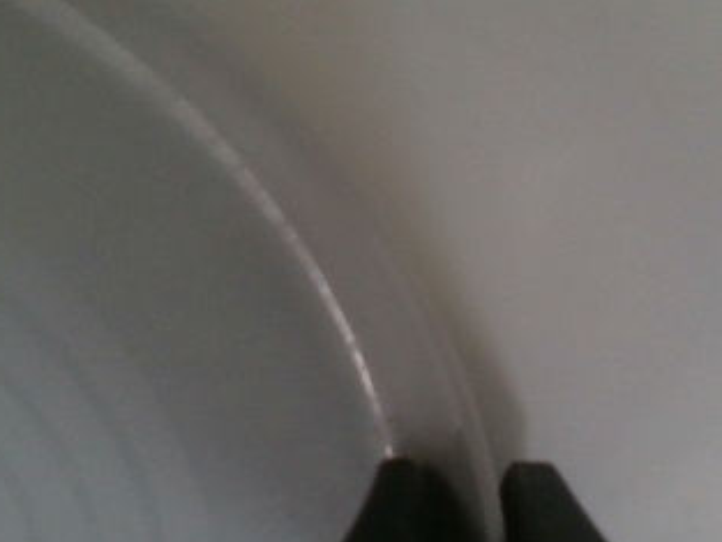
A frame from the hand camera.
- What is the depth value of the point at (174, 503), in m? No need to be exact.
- Somewhere near 0.12 m.
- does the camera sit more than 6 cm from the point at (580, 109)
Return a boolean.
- true
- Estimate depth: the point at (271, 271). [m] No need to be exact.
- Maybe 0.11 m.
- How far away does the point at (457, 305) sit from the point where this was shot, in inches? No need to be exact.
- 4 in from the camera.
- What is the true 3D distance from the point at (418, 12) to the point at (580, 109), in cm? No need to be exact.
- Close to 2 cm.
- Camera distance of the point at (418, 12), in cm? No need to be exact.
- Depth: 10 cm.
